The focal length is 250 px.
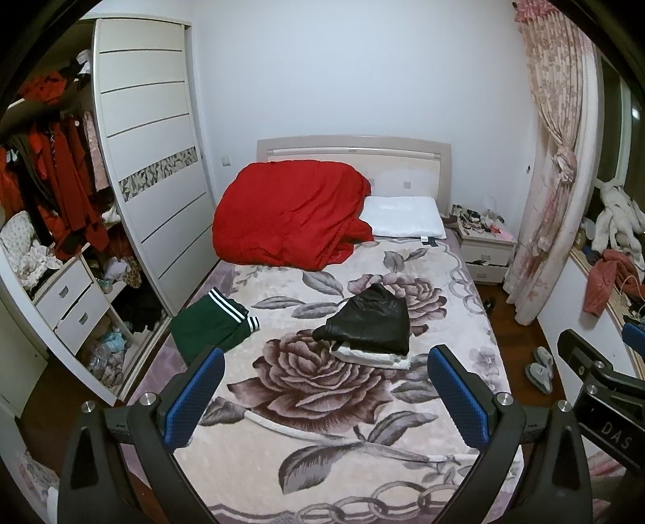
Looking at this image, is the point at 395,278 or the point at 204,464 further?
the point at 395,278

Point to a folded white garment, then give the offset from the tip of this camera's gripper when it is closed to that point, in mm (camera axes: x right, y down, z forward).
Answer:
(371, 356), offset (198, 306, 830)

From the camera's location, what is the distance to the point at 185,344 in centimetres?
101.8

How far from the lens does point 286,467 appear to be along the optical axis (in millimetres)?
650

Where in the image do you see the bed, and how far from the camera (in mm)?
(456, 306), 1241 mm

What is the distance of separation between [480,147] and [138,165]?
9.467 ft

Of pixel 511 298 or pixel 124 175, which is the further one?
pixel 511 298

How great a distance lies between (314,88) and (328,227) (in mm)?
1303

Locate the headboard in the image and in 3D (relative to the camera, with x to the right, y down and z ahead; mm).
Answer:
[355, 148], at (265, -1053, 1871)

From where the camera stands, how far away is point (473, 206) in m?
2.01

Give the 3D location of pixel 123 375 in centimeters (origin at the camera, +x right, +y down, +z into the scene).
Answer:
(-160.0, 81.1, 134.4)

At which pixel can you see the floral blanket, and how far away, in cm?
[322, 424], 79.3 cm

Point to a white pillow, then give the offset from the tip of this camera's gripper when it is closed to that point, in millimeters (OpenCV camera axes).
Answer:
(402, 222), offset (612, -431, 1677)

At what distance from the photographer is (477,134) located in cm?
161.0

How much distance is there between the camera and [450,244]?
1.74 meters

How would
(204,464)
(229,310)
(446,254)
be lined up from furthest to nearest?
(446,254), (229,310), (204,464)

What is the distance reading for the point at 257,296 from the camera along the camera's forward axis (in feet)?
4.43

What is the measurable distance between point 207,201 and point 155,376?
1.98 meters

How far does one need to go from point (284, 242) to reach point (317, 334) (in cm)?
70.2

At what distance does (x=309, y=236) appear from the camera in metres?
1.52

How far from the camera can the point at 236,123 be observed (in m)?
1.94

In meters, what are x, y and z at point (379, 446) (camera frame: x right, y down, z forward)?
(0.201, 0.624, 0.713)
